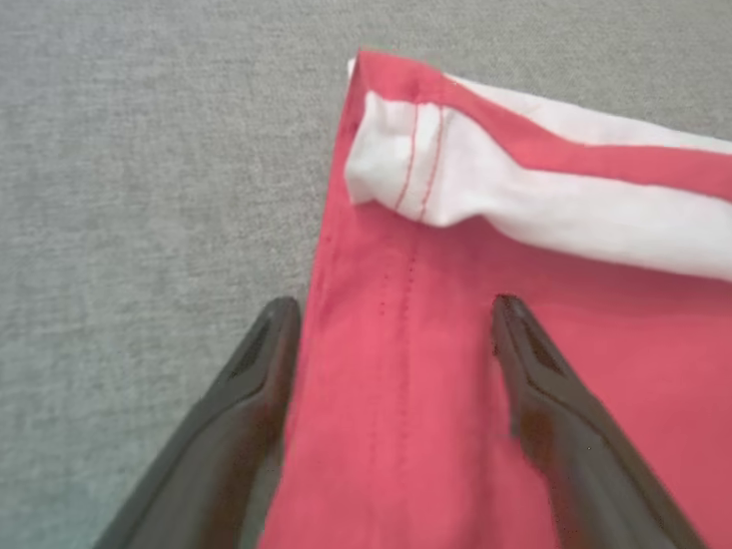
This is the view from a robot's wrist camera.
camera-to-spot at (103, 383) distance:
3.7 inches
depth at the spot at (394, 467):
3.4 inches
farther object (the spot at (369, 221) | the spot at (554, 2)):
the spot at (554, 2)
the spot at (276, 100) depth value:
5.4 inches
